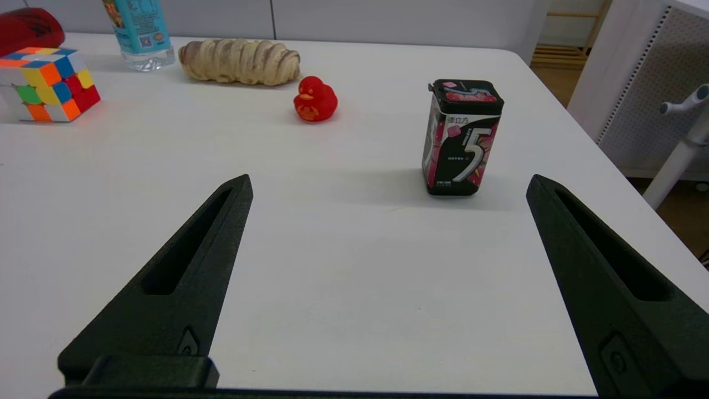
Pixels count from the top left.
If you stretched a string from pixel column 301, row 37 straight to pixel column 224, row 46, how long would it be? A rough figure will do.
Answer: Approximately 8 inches.
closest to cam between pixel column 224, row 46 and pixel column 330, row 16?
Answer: Looks like pixel column 224, row 46.
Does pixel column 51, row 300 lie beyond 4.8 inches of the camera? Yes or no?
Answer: yes
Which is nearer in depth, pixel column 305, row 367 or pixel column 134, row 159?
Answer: I'd say pixel column 305, row 367.
